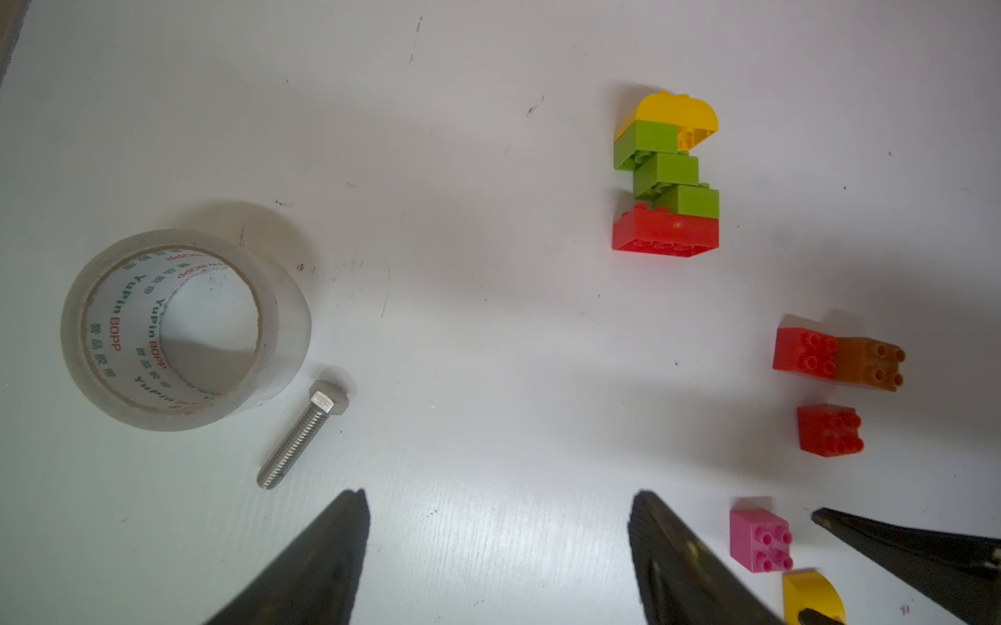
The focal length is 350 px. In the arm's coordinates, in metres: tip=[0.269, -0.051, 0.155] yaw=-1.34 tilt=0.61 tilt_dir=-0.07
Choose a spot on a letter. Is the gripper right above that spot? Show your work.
Letter: at (666, 178)
Going straight down, the gripper lands at: (456, 415)
Gap right in the image ≈ 0.139 m
Gap up in the image ≈ 0.151 m
Image right, in the arm's axes = (cos(yaw), sin(yaw)) = (cos(-1.34), sin(-1.34)) = (0.229, -0.973)
Image up, in the arm's axes = (-sin(yaw), cos(yaw)) = (0.973, 0.229)
Move = gap right · image right + gap up · image up = 0.139 · (0.229, -0.973) + 0.151 · (0.973, 0.229) = (0.179, -0.101) m
Target = tip + move = (0.269, -0.051) + (0.179, -0.101) = (0.448, -0.152) m
Distance to move = √(0.179² + (-0.101)²) = 0.206 m
Lined up (within 0.02 m)? 0.206 ≥ 0.02, so no
